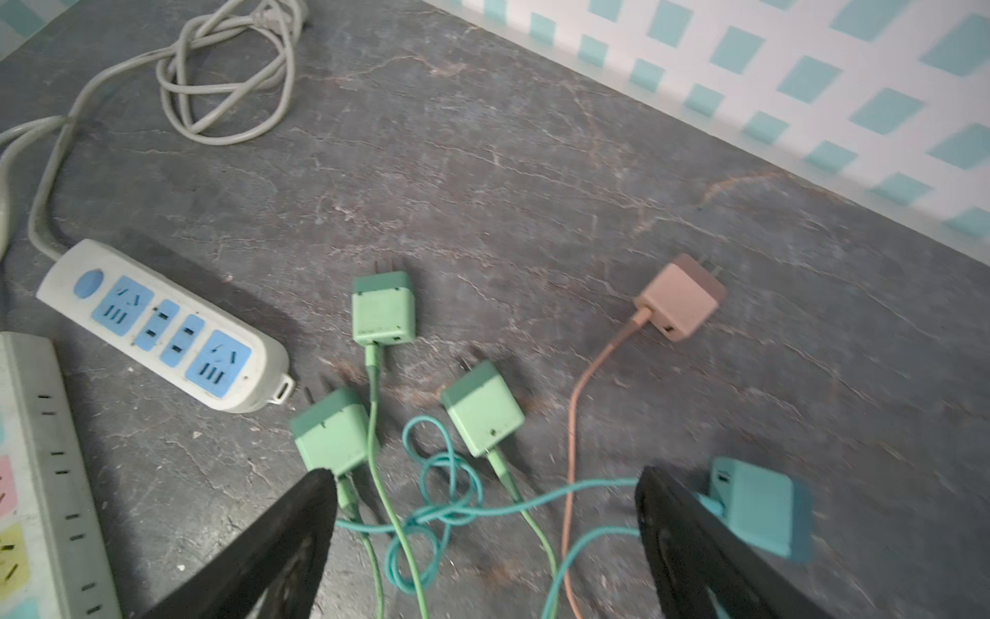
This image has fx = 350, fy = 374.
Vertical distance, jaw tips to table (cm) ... 15
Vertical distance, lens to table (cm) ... 26
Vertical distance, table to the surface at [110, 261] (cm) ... 3
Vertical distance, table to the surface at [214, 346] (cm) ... 3
